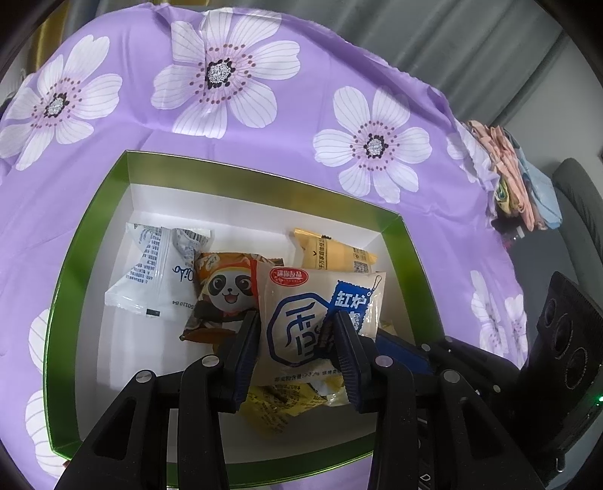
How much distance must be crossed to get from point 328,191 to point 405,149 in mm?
304

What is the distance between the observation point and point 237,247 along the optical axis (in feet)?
0.672

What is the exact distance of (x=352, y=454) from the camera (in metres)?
0.091

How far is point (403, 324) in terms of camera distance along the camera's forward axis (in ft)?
0.678

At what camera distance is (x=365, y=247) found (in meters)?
0.274

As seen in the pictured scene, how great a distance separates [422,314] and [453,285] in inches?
7.89

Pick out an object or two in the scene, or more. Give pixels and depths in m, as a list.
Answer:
- green box (407, 243): 0.217 m
- beige bun pack (320, 317): 0.116 m

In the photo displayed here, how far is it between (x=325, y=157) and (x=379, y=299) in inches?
11.96

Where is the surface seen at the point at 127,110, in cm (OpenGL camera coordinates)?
(-26.6, 22.8, -23.0)

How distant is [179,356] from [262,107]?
0.342 meters

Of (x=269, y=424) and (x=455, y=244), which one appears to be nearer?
(x=269, y=424)

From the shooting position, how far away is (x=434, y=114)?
339 millimetres

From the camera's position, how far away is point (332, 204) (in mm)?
207

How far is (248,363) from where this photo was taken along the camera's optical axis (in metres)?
0.085

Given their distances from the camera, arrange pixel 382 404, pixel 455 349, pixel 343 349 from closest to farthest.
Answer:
1. pixel 382 404
2. pixel 343 349
3. pixel 455 349

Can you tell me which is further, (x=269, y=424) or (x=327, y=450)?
(x=269, y=424)

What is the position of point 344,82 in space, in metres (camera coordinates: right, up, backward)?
(0.073, 0.286, -0.297)

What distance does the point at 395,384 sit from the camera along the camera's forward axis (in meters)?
0.063
